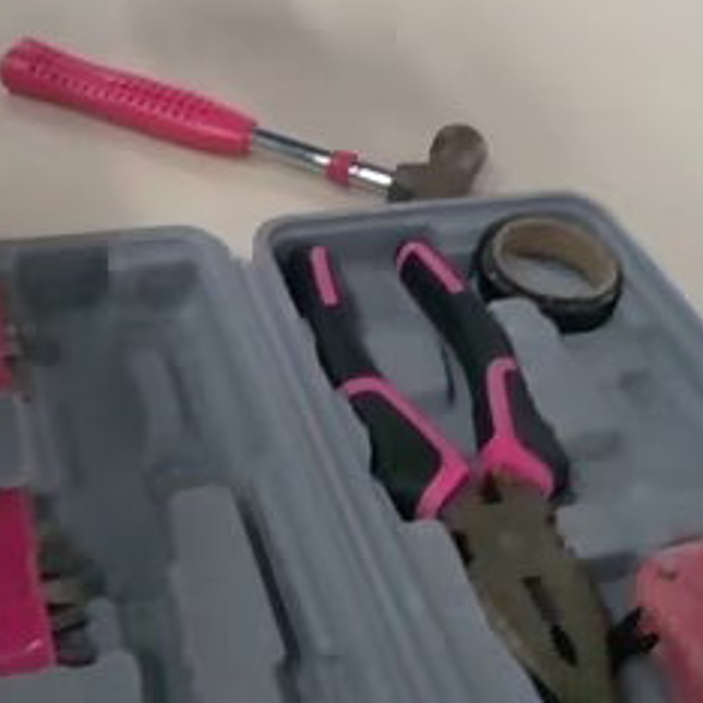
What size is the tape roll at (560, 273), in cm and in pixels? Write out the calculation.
Physical size ≈ 4.2 cm
Opposite edges: (483, 235), (618, 302)
Size in pixels = √((618 - 483)² + (302 - 235)²) = 151 px
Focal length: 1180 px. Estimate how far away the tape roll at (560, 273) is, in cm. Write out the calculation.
Distance from the camera = focal length · physical size / size in pixels = 1180 · 4.2 / 151 = 32.8 cm
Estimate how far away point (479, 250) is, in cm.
34.6
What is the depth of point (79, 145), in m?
0.409
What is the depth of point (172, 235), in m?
0.338
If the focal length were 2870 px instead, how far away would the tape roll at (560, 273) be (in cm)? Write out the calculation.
Distance from the camera = focal length · physical size / size in pixels = 2870 · 4.2 / 151 = 79.8 cm
